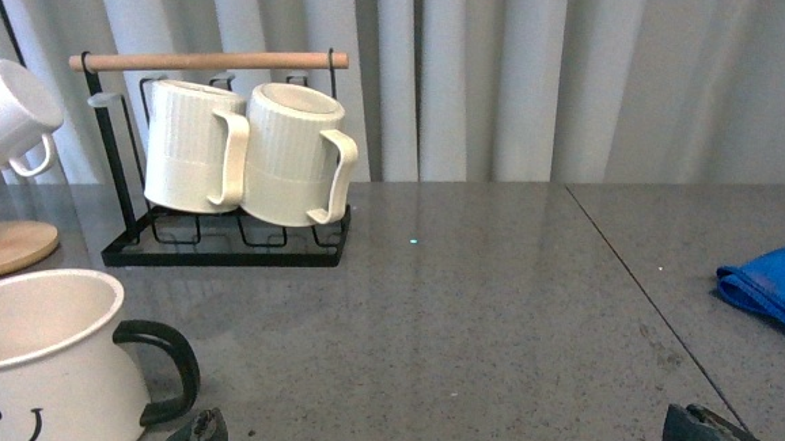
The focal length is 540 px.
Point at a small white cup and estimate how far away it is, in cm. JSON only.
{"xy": [198, 141], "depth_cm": 43.6}
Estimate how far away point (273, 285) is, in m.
0.47
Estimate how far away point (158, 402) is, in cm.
31.5
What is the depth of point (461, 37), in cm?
62.7
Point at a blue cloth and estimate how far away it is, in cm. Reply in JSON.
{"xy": [774, 285], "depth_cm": 41.1}
